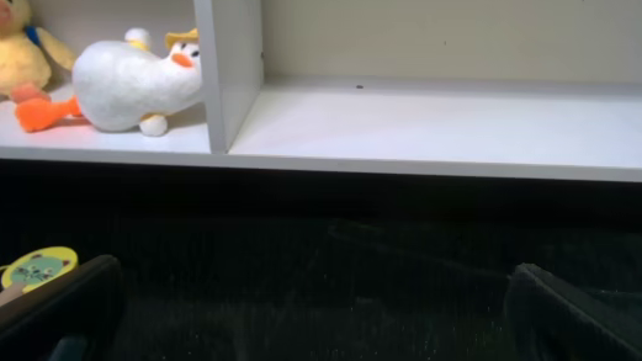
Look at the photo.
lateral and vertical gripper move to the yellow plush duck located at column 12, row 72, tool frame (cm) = 30.1 to the left / 5.0 down
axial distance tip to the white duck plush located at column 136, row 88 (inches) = 9.7
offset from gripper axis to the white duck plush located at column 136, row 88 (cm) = 15.7 to the left / 4.7 down
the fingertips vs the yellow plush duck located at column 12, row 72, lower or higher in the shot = lower
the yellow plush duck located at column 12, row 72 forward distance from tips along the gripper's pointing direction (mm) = 297
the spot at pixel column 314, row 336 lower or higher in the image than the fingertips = lower
